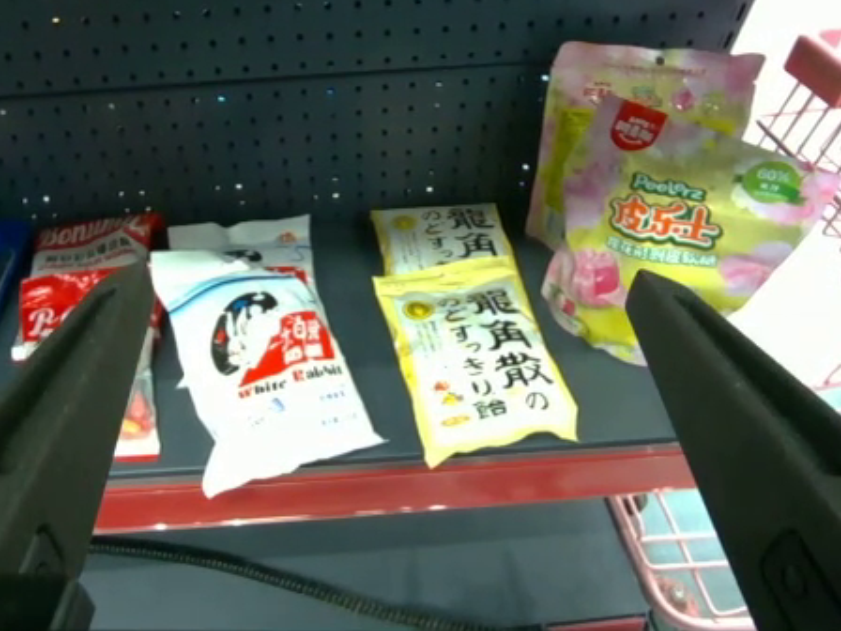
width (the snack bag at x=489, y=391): 11.6 cm
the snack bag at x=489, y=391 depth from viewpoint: 46.7 cm
